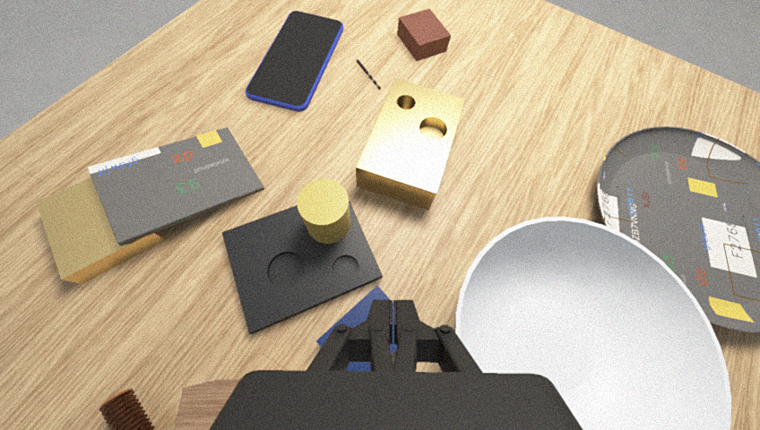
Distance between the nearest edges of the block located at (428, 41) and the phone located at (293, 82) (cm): 6.8 centimeters
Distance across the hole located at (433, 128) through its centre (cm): 2.7 centimeters
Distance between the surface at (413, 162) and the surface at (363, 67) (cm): 16.1 centimeters
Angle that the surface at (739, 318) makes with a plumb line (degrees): 60 deg
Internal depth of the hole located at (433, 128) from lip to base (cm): 1.4 centimeters
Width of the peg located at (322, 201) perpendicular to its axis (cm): 3.9 centimeters
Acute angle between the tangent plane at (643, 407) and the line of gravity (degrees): 41 deg
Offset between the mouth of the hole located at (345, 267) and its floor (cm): 0.5 centimeters
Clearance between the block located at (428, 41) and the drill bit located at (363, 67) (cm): 6.1 centimeters
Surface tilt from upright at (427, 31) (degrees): 90 deg
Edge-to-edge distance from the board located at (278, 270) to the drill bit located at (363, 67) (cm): 13.7 centimeters
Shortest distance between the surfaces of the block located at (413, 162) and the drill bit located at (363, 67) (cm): 2.3 centimeters
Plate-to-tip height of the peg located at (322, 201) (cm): 4.7 centimeters
